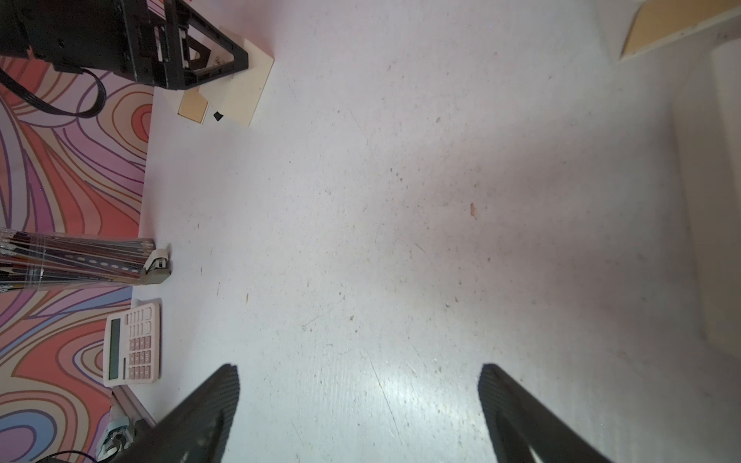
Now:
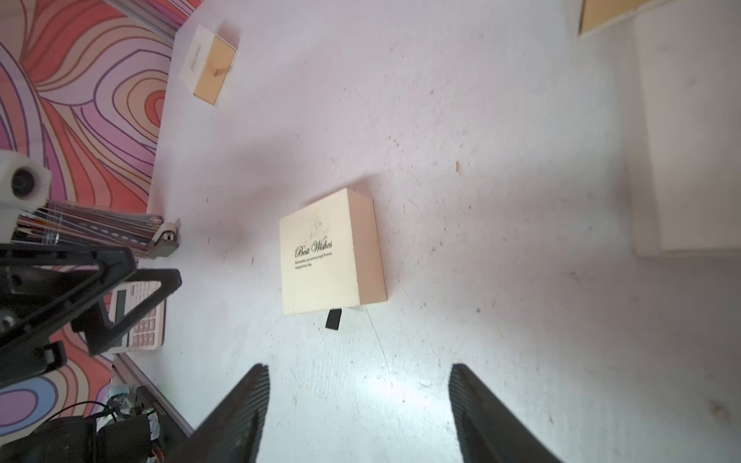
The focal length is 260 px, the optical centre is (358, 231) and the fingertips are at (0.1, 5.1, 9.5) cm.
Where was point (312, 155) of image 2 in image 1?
[305, 184]
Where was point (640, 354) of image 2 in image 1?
out of view
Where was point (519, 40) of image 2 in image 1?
[541, 60]
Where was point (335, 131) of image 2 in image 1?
[329, 159]
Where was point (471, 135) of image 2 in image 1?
[487, 173]
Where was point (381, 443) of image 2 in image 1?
out of view
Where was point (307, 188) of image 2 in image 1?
[302, 222]
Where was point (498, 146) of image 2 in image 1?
[521, 189]
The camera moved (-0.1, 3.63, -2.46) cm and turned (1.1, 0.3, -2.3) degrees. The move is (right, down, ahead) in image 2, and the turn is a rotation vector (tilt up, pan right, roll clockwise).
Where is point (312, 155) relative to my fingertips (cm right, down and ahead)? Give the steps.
In image 1: (305, 184)
Lens distortion: small, but non-square pixels can throw off triangulation
Estimated depth ≈ 27.7 cm
Right of the camera ≈ -5.0 cm
Down from the camera ≈ -7.5 cm
Offset = (right, down, depth) − fingertips = (-5.0, -7.5, 27.7) − (0.1, 5.1, 9.5) = (-5.1, -12.6, 18.2) cm
If I closed now, would that point be between the fingertips? no
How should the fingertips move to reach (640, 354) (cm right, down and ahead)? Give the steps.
In image 1: out of view, so can't triangulate
Estimated depth ≈ 12.0 cm
Right of the camera ≈ 13.1 cm
Down from the camera ≈ 5.3 cm
Offset = (right, down, depth) − fingertips = (13.1, 5.3, 12.0) − (0.1, 5.1, 9.5) = (13.0, 0.2, 2.5) cm
If I closed now, would that point be between the fingertips? no
